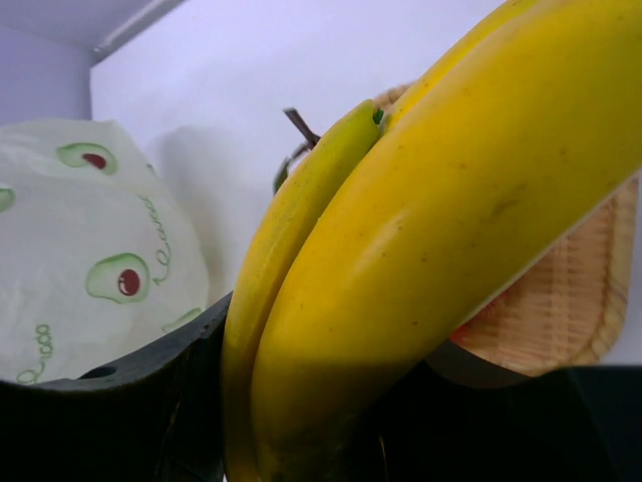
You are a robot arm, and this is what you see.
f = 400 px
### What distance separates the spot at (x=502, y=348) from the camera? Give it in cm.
I'd say 25.1 cm.

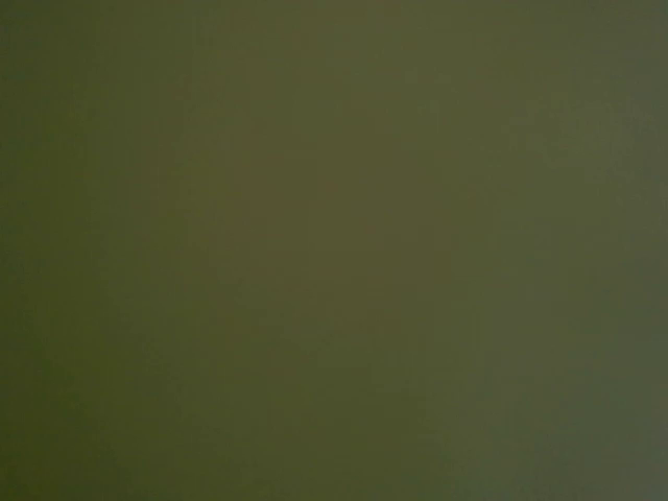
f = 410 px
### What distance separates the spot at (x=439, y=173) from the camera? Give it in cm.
I'd say 3.1 cm.

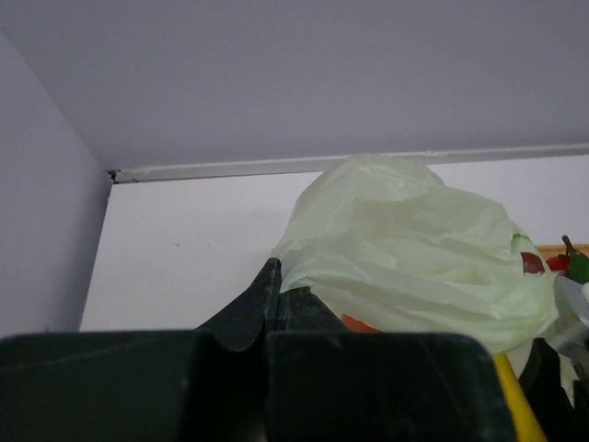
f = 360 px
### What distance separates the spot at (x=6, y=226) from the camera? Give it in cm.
I'd say 44.5 cm.

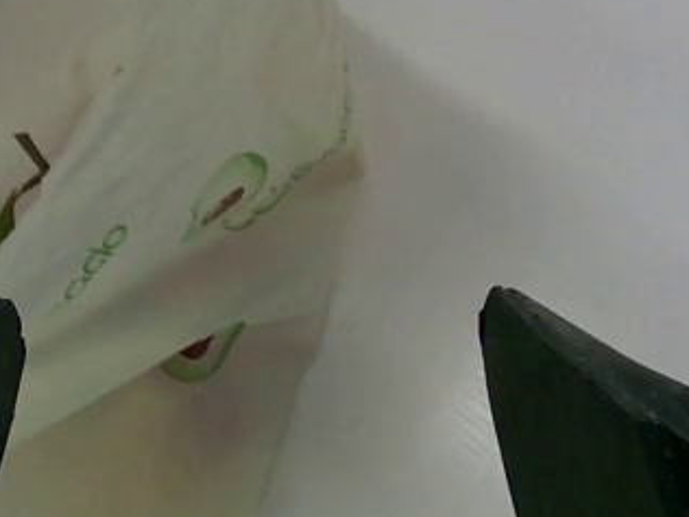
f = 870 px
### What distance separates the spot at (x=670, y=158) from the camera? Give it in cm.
I'd say 42.4 cm.

